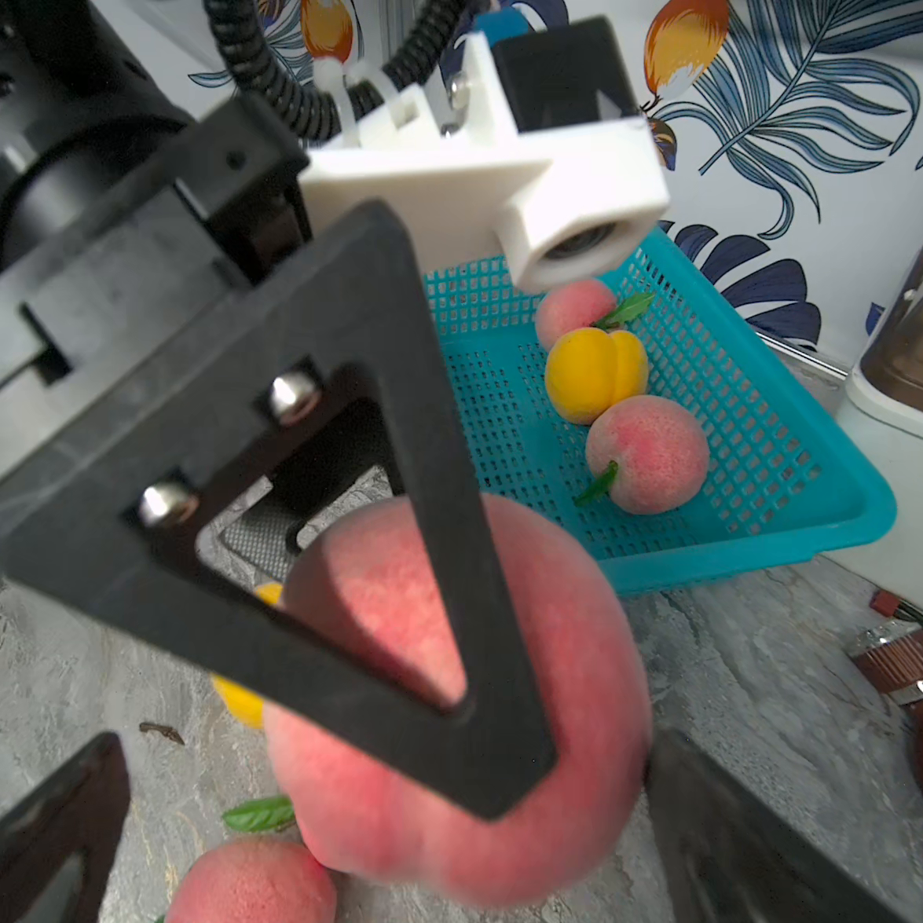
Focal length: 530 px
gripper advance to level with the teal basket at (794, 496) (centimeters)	22.1
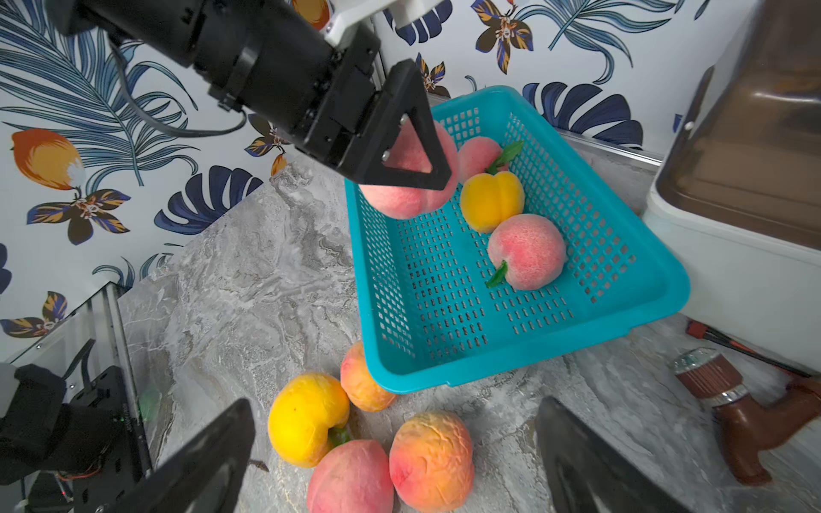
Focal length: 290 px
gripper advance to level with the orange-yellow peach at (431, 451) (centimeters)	7.6
